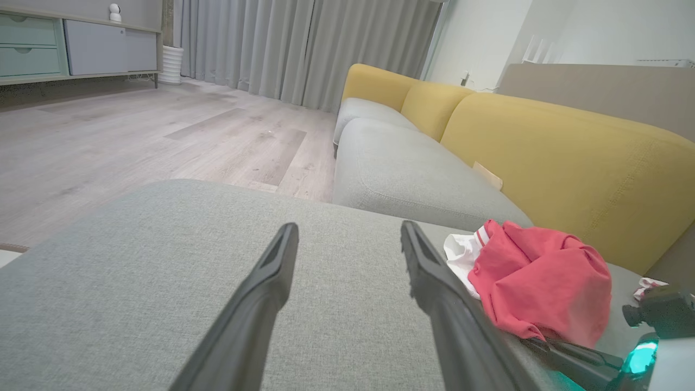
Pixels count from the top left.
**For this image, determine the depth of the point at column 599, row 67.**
About 103.4 centimetres.

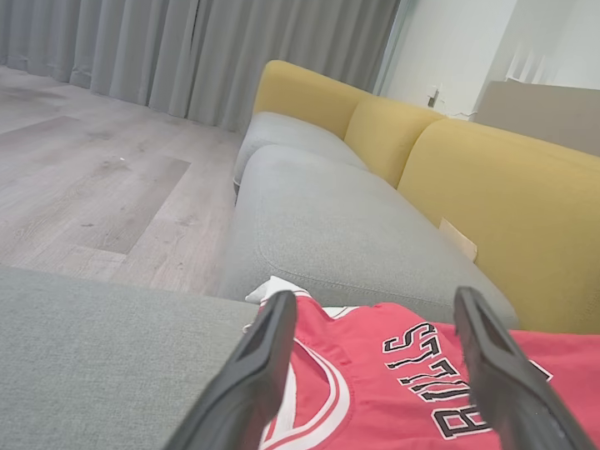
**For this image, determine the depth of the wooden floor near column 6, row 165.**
About 164.5 centimetres.

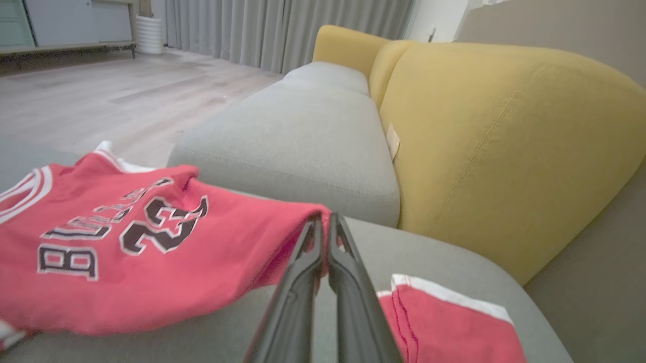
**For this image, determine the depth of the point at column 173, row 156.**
About 55.8 centimetres.

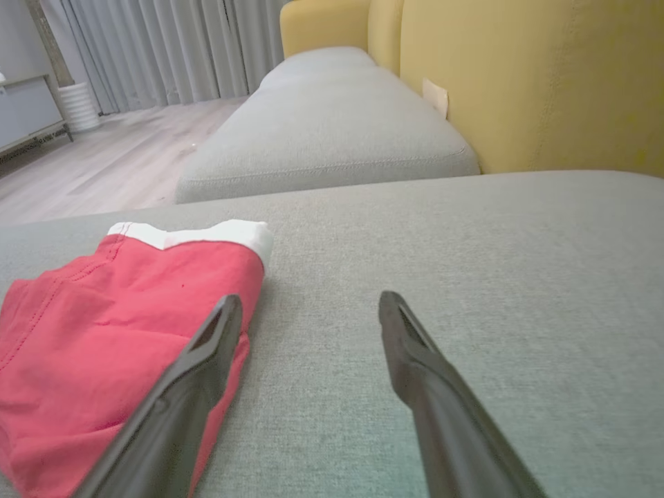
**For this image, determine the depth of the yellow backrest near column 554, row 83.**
About 48.1 centimetres.

